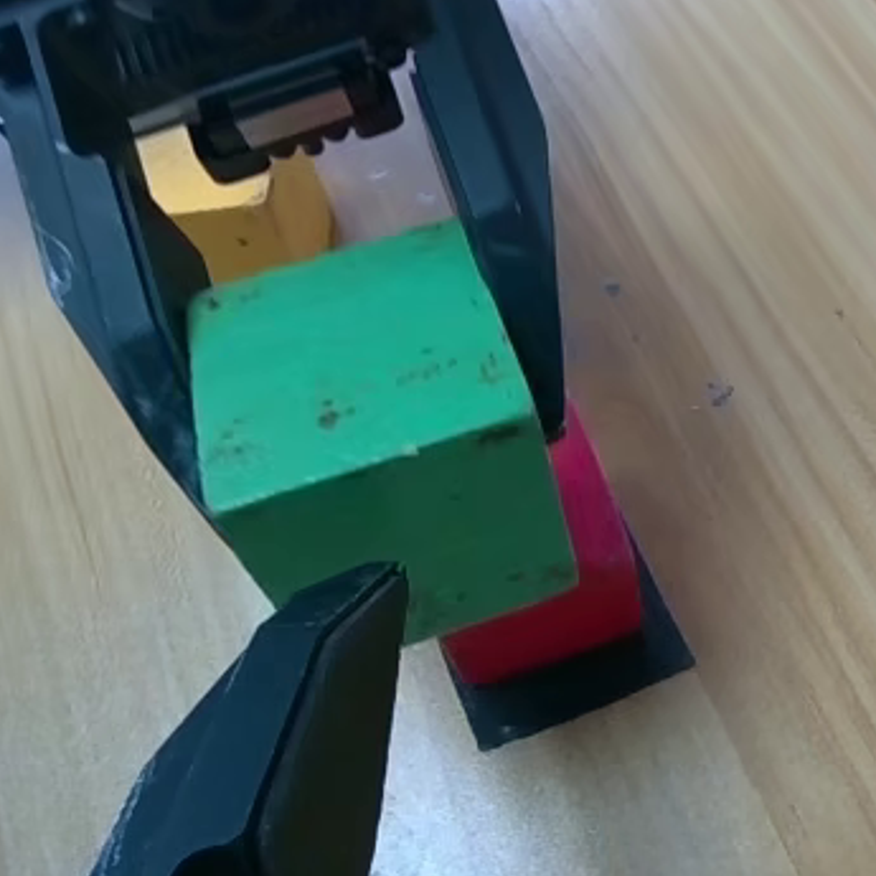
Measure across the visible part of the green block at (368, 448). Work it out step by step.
Physical span ≈ 4.1 cm
Edges: (203, 499), (531, 398)
Span in pixels = √((531 - 203)² + (499 - 398)²) = 343 px
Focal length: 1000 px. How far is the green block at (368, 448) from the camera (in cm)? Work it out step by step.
Distance = focal length × physical span / span in pixels = 1000 × 4.1 / 343 = 12.0 cm
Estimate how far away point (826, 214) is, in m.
0.270
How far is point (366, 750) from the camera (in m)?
0.107
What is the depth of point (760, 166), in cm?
28.0
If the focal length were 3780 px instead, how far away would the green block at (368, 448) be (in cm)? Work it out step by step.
Distance = focal length × physical span / span in pixels = 3780 × 4.1 / 343 = 45.2 cm
